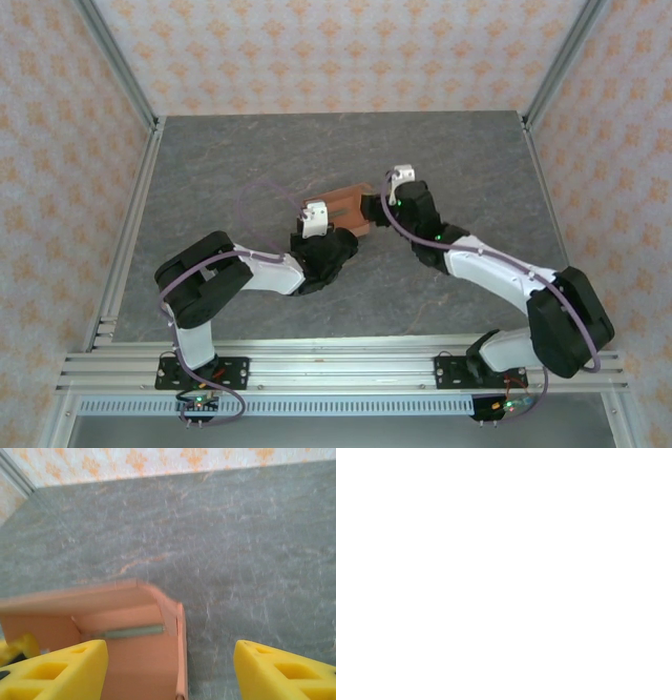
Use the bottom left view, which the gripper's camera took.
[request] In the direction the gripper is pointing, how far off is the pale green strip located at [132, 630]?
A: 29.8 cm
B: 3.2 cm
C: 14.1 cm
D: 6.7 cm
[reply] C: 14.1 cm
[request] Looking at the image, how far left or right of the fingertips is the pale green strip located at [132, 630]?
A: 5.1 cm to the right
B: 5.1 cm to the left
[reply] B: 5.1 cm to the left
